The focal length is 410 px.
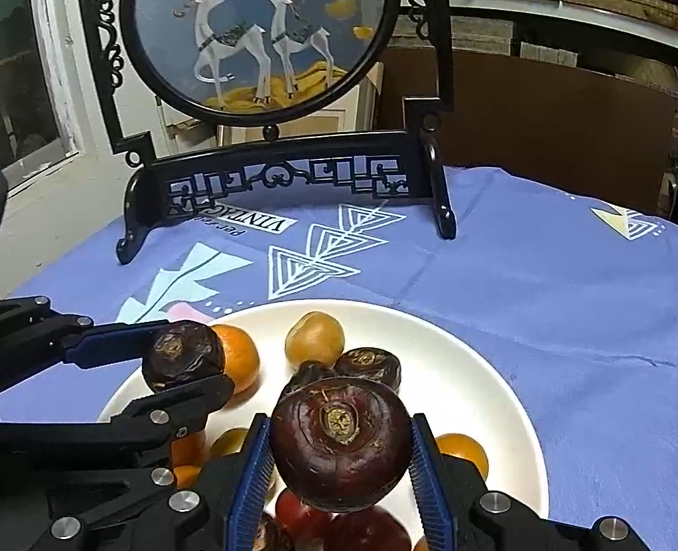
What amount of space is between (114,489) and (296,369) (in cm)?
16.5

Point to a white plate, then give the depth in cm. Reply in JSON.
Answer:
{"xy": [503, 393], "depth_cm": 20.7}

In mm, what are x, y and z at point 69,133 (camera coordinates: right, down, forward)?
(-903, -510, 1109)

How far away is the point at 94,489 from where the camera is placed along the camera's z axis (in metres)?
0.087

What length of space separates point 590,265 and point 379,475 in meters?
0.353

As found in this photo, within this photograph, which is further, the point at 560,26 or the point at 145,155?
the point at 560,26

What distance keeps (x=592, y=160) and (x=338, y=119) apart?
73.9 cm

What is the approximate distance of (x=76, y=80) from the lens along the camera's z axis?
1.014 m

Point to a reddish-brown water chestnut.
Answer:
(339,467)

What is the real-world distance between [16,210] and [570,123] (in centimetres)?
160.0

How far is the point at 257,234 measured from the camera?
0.451m

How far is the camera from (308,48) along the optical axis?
0.382m

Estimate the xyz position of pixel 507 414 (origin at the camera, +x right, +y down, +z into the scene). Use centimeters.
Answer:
(9.2, 7.4, 19.9)

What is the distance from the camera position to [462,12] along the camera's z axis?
36.69 inches

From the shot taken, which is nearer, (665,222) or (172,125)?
(665,222)

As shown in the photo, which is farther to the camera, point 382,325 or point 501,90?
point 501,90

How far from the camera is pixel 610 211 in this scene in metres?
0.445

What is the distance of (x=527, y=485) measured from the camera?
6.46 inches

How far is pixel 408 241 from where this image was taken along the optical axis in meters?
0.414
